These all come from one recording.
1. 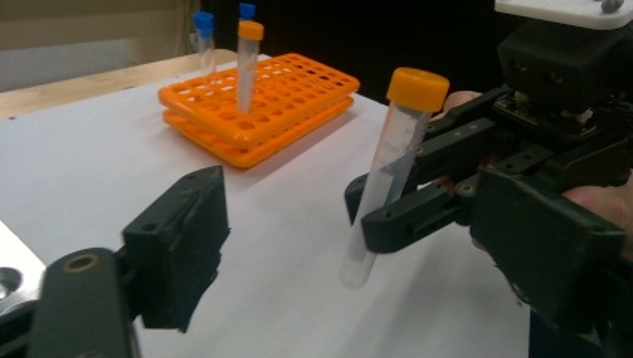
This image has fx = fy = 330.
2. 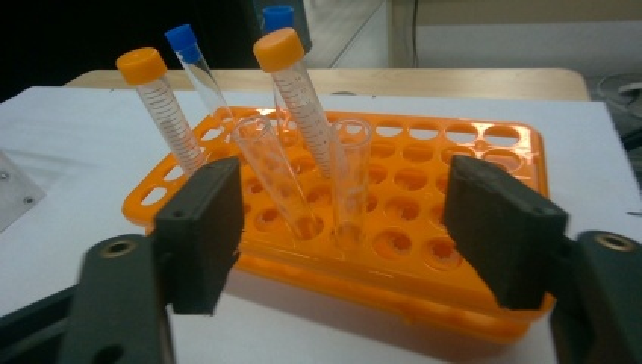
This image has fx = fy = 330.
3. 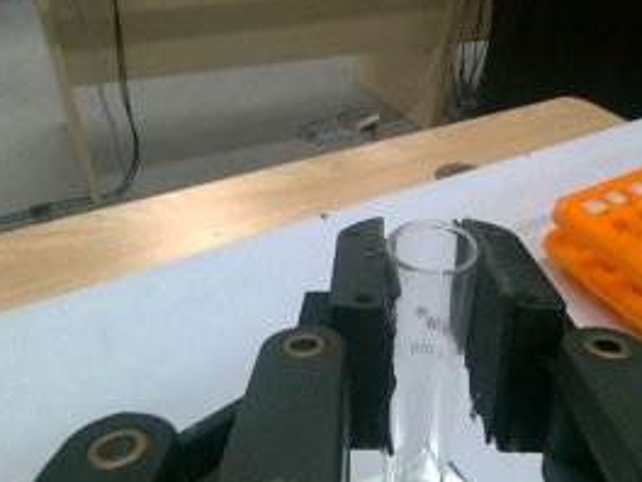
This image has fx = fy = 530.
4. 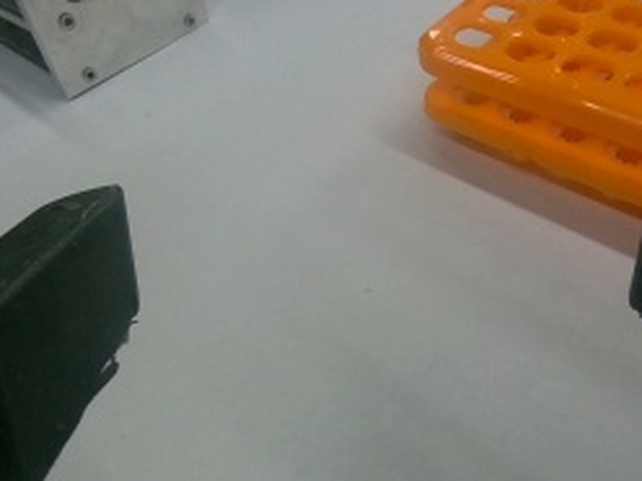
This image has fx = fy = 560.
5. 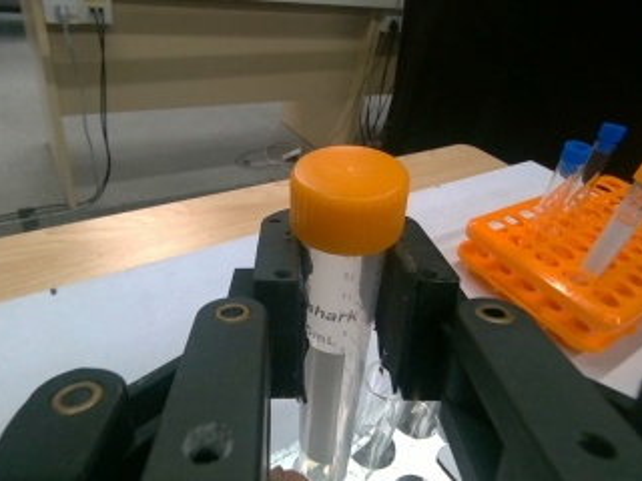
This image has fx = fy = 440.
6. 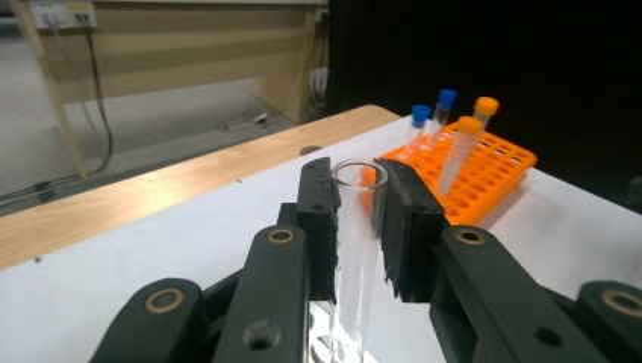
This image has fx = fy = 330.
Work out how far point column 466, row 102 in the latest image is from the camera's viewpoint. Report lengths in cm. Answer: 115.4
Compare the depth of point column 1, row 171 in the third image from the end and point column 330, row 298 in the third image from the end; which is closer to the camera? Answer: point column 330, row 298 in the third image from the end
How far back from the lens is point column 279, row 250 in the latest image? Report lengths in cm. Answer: 6.7
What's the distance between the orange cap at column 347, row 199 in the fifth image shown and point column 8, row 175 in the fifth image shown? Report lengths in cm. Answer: 193.5
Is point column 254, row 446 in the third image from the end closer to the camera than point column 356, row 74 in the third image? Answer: yes
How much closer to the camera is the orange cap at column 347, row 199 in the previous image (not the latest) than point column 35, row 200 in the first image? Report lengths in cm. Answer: 17.3
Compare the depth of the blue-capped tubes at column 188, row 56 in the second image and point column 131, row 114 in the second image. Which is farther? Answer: point column 131, row 114 in the second image
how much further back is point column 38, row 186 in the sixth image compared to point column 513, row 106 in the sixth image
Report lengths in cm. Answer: 31.9
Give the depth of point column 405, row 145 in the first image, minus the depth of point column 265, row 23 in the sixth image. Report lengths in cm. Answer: -148.5
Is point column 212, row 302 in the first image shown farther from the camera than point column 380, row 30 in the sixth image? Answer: no
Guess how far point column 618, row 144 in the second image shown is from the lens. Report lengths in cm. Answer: 24.3
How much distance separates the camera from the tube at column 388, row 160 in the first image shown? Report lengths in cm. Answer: 13.0
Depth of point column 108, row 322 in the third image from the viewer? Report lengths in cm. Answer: 28.0
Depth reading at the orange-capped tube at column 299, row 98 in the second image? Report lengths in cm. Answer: 16.1
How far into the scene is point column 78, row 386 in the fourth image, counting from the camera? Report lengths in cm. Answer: 7.8
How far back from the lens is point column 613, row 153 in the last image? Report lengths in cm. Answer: 85.4
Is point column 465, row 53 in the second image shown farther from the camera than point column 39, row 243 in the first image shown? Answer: yes
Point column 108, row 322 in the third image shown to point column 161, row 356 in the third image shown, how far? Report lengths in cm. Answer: 3.9
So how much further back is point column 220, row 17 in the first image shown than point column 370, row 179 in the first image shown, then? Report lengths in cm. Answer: 122.2
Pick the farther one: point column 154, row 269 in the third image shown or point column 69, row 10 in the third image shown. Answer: point column 69, row 10 in the third image shown
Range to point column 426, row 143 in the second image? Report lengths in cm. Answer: 20.5
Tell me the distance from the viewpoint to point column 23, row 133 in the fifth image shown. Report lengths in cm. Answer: 185.4
